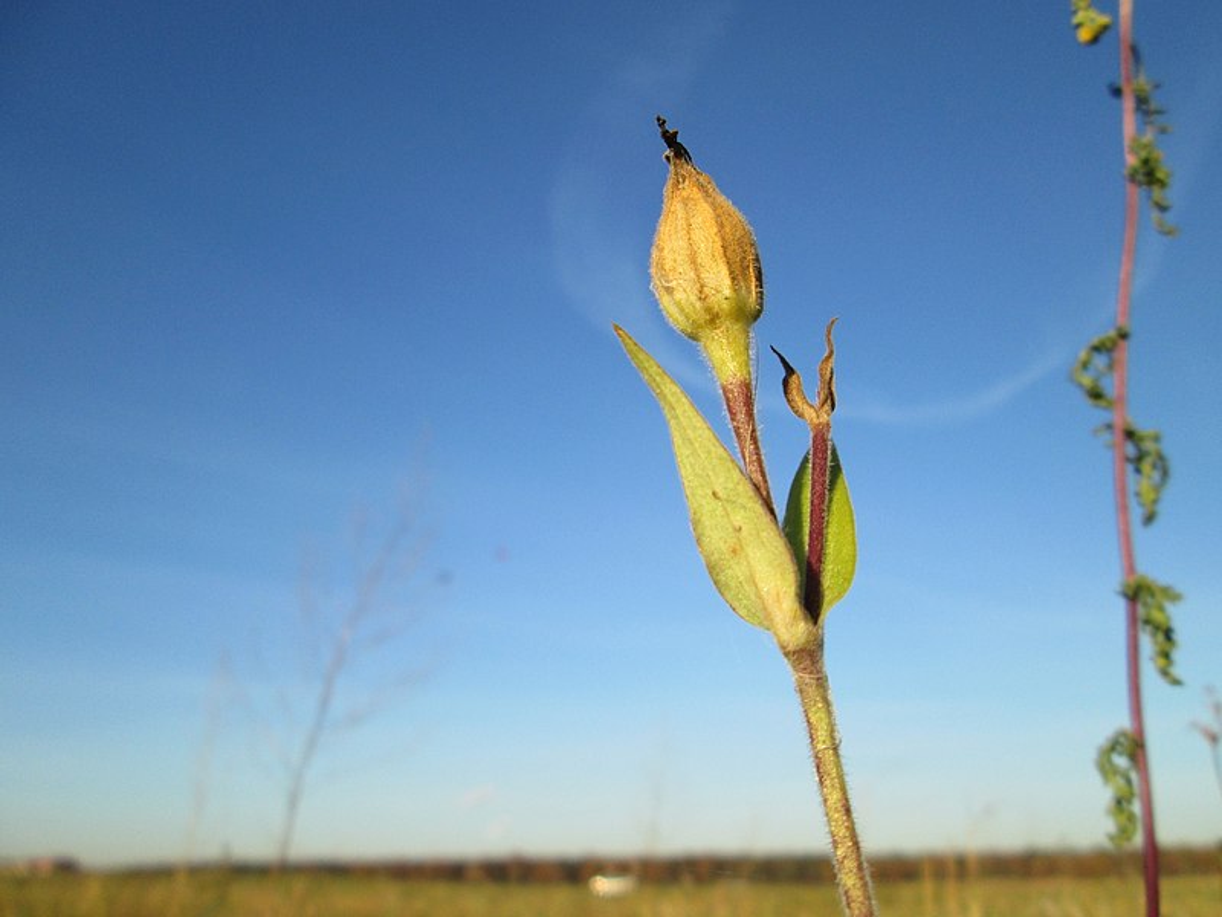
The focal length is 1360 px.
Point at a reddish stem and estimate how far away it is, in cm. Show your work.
Pixel: (747, 434)
Opposite edges: (732, 379), (773, 514)
Span in the image = √((773 − 732)² + (514 − 379)²) = 141 px
Actual span ≈ 1.2 cm
Depth = focal length × actual span / span in the image = 1360 × 1.2 / 141 = 11.6 cm
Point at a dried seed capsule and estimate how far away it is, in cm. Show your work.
Pixel: (704, 265)
Opposite edges: (665, 121), (735, 378)
Span in the image = √((735 − 665)² + (378 − 121)²) = 266 px
Actual span ≈ 2.3 cm
Depth = focal length × actual span / span in the image = 1360 × 2.3 / 266 = 11.8 cm
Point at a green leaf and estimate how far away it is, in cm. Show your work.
Pixel: (729, 515)
Opposite edges: (616, 326), (796, 647)
Span in the image = √((796 − 616)² + (647 − 326)²) = 368 px
Actual span ≈ 3.0 cm
Depth = focal length × actual span / span in the image = 1360 × 3.0 / 368 = 11.1 cm
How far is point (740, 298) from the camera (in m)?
0.120
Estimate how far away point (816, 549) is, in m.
0.110
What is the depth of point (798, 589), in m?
0.108
